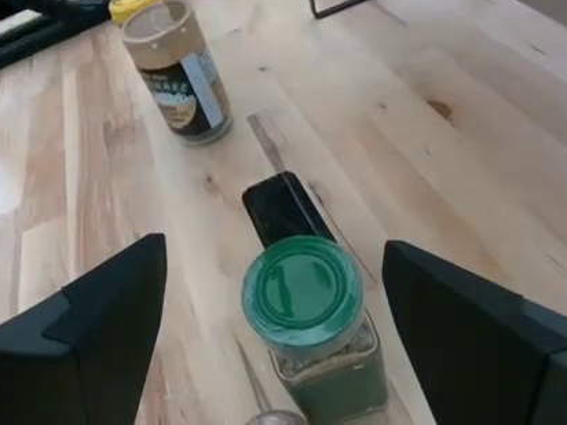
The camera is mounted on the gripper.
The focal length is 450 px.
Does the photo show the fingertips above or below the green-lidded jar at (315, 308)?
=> The fingertips appear above the green-lidded jar at (315, 308) in the photo.
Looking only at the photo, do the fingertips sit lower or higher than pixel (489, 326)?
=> In the photo, the fingertips appear higher than pixel (489, 326).
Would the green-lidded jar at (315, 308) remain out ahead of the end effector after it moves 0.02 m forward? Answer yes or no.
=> yes
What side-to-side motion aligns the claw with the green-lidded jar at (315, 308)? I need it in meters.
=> Approximately 0.017 m to the right.
